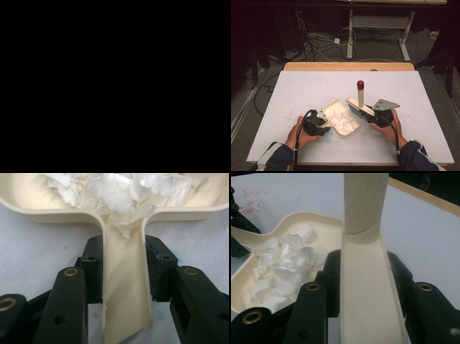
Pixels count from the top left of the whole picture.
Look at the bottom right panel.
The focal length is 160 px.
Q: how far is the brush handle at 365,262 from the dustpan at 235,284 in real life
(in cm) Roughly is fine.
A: 16 centimeters
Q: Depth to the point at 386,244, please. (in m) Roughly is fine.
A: 0.24 meters
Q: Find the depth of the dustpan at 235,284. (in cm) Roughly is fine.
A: 17 centimeters
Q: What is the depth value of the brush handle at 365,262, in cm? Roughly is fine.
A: 9 centimeters
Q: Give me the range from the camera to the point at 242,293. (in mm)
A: 172 millimeters
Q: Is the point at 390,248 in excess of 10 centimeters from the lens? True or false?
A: True
